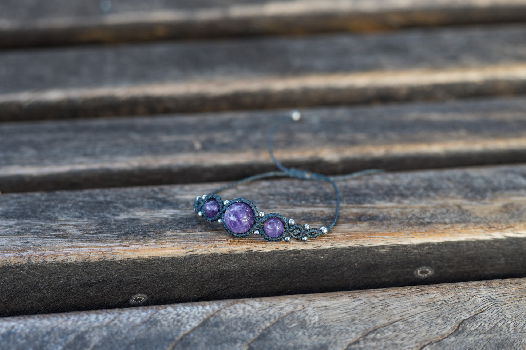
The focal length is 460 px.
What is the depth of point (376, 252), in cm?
20.6
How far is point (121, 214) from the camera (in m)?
0.21
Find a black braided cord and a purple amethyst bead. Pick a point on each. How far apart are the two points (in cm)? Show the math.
Black braided cord: at (258, 219), depth ~ 21.1 cm
Purple amethyst bead: at (238, 217), depth ~ 20.6 cm
Gap in the image plane ~ 0.9 cm
Depth gap = 21.1 - 20.6 = 0.5 cm
Total distance = sqrt(gap in the image plane**2 + depth gap**2) = sqrt(0.9**2 + 0.5**2) = 1.0 cm
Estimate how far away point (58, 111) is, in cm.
28.7
